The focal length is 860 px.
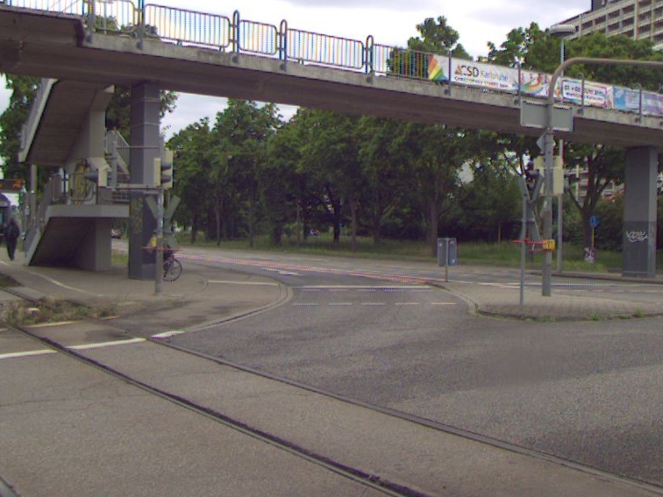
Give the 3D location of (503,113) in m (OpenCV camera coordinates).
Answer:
(5.77, -4.37, 29.28)

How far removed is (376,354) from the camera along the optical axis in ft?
33.1

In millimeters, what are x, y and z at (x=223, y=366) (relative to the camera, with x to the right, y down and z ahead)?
(-1206, 1252, 9501)

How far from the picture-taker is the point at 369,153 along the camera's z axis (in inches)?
2377

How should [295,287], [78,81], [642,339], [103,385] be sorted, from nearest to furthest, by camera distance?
1. [103,385]
2. [642,339]
3. [295,287]
4. [78,81]

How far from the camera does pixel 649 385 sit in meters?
8.47

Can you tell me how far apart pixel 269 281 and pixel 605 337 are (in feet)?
37.4

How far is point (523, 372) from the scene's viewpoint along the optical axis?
896 cm

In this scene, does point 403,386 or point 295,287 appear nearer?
point 403,386

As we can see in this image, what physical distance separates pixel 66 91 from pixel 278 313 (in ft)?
50.8

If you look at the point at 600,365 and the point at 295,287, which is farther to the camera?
the point at 295,287

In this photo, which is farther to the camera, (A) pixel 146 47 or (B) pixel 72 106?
(B) pixel 72 106

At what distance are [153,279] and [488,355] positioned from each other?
34.3 ft

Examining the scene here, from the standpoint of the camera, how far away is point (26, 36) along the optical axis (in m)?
20.1

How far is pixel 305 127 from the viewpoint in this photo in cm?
7081

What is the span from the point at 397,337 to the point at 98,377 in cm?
430

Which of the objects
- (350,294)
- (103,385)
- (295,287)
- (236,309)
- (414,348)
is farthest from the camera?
(295,287)

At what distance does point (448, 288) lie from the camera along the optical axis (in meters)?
19.9

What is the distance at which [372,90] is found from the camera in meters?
26.3

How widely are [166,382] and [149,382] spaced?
6.9 inches

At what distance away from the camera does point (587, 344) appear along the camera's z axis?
35.9ft

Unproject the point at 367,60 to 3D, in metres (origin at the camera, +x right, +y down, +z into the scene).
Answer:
(1.02, -5.21, 24.81)

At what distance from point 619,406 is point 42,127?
975 inches
